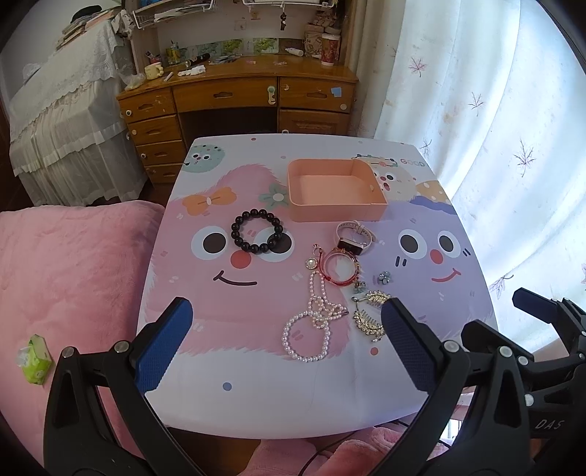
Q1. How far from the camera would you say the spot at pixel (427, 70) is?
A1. Approximately 45.1 cm

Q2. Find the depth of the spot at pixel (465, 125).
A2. Approximately 38.1 cm

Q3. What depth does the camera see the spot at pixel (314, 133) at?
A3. Approximately 104.8 cm

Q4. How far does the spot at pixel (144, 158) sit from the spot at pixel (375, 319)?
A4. Approximately 141.1 cm

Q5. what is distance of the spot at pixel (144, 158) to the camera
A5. Approximately 112.4 cm

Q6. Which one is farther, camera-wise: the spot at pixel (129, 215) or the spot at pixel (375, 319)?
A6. The spot at pixel (129, 215)

